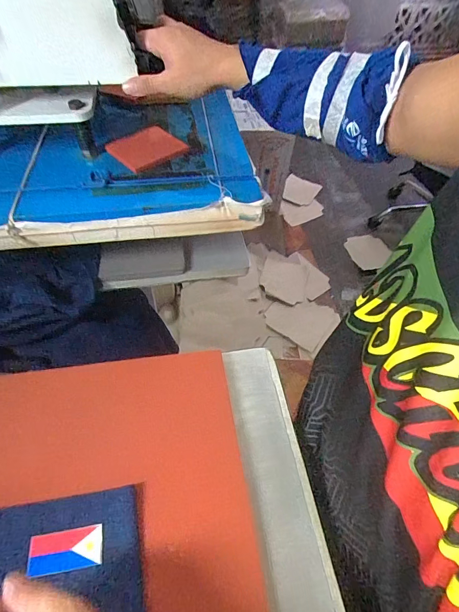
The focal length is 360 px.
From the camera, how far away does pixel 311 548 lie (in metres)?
0.356

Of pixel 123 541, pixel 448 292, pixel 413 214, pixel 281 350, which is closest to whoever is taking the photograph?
pixel 448 292

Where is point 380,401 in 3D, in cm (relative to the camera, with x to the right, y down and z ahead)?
(11.4, 7.2, 27.2)

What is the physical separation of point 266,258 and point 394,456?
1.544 m

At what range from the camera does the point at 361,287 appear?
5.868 ft

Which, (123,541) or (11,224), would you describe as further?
(11,224)

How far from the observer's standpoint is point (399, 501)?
248mm

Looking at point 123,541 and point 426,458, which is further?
point 123,541

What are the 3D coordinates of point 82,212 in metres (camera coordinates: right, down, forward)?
(-0.181, -0.115, 0.441)

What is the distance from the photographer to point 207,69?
414 millimetres

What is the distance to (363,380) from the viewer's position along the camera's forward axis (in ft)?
0.996

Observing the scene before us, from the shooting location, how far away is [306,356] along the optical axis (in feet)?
4.961

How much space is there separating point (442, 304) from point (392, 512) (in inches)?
6.09

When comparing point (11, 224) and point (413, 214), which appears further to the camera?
point (413, 214)

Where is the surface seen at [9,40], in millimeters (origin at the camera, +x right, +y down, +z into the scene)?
(-308, -372, 503)

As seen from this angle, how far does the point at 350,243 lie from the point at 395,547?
1.911 meters

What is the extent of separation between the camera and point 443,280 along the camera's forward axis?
21.7 centimetres

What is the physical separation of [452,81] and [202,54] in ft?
0.872

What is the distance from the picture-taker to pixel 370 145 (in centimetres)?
39.7

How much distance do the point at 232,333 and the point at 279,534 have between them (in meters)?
1.149

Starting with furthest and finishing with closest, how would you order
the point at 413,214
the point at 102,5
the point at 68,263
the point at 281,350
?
the point at 413,214 → the point at 281,350 → the point at 68,263 → the point at 102,5

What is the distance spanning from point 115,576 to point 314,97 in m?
0.516

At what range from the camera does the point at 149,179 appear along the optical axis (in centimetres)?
47.7
